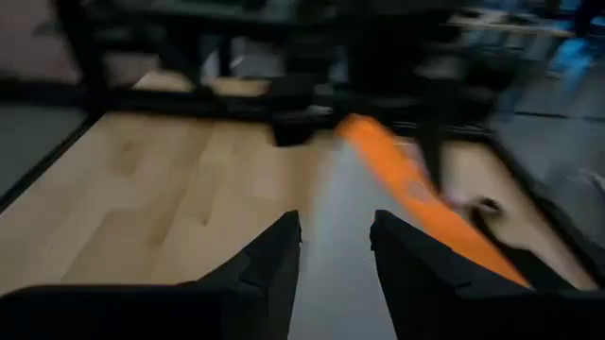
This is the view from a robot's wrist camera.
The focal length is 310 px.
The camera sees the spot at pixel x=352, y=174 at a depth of 0.488 m.
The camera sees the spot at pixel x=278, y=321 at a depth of 0.068 m.
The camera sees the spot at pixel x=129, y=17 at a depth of 0.460 m.
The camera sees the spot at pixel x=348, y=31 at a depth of 0.244 m.
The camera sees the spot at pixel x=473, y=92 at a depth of 0.229 m.
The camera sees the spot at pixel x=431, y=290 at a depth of 0.064 m.
